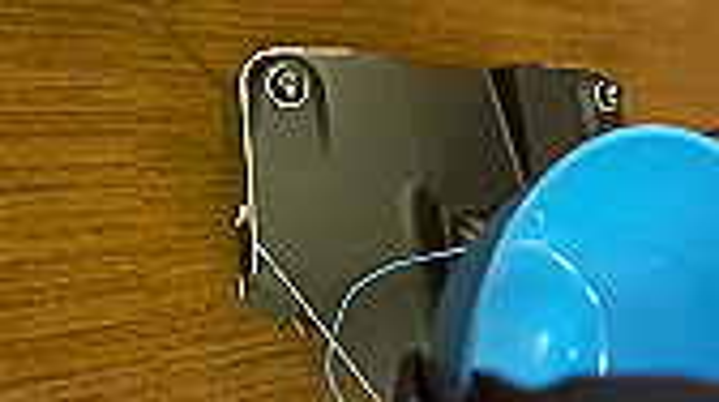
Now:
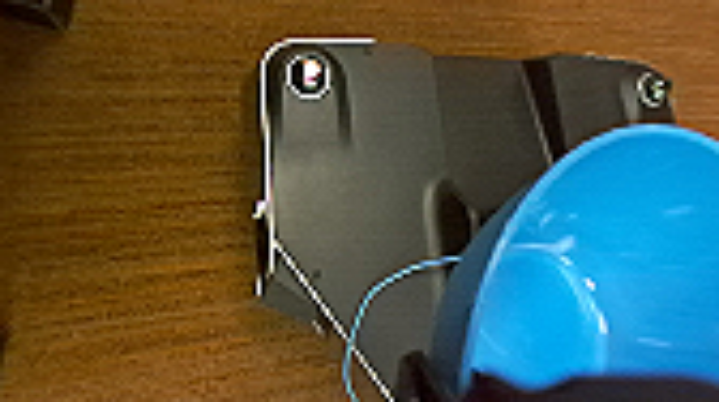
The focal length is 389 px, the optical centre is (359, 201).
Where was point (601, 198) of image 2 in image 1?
moved
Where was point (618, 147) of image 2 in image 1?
on the gripper
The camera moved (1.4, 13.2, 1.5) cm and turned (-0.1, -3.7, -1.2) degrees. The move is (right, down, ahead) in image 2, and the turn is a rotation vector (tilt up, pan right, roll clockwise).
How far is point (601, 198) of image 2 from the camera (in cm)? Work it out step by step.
Match in image 1: it moved, so can't triangulate
Depth ≈ 16.4 cm
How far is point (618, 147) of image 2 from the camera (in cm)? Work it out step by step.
Match in image 1: it moves with the camera, so can't triangulate
Depth ≈ 13.9 cm
